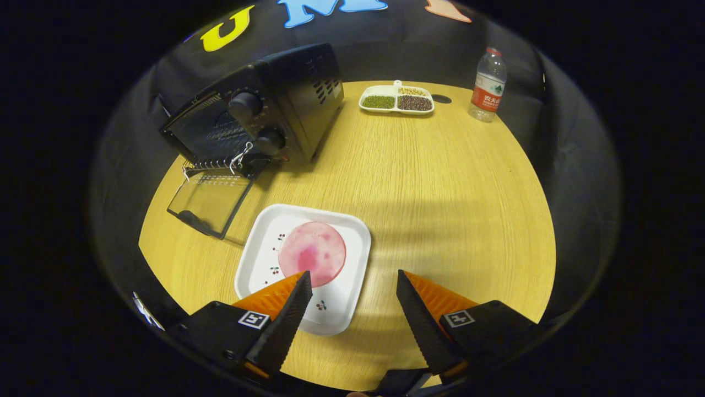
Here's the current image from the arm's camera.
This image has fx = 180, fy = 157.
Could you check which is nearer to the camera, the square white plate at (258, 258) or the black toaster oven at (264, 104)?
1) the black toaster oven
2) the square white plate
1)
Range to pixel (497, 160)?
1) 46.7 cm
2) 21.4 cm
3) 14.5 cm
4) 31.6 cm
2)
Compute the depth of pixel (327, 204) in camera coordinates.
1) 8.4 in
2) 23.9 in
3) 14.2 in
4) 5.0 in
1)
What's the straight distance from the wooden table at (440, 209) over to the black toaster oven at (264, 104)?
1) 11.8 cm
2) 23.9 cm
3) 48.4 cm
2)
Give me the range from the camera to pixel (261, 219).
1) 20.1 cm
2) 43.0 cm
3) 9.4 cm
1)
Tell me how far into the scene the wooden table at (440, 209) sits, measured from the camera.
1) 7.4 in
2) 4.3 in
1)
